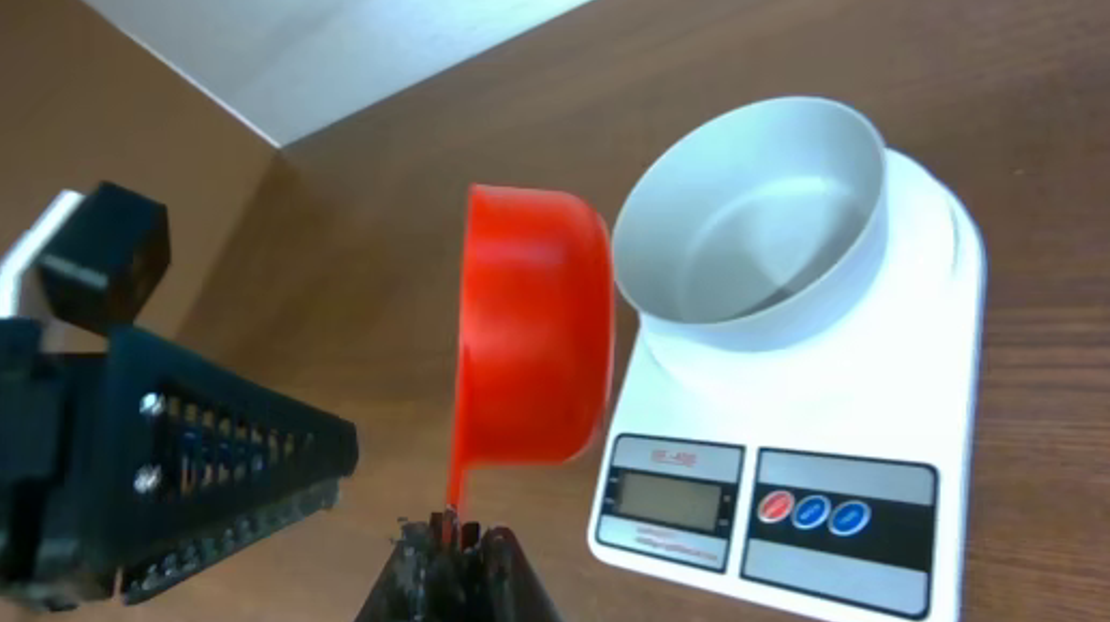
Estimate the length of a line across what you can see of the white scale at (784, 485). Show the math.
Actual size ≈ 14.4 cm
Opposite edges: (641, 332), (972, 415)
Apparent size = √((972 − 641)² + (415 − 332)²) = 341 px
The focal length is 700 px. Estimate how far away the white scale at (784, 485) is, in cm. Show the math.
Depth = focal length × actual size / apparent size = 700 × 14.4 / 341 = 29.6 cm
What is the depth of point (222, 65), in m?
0.955
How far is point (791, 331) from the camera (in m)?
0.281
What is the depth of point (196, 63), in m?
0.973
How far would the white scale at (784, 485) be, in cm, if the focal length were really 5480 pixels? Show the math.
Depth = focal length × actual size / apparent size = 5480 × 14.4 / 341 = 231.4 cm
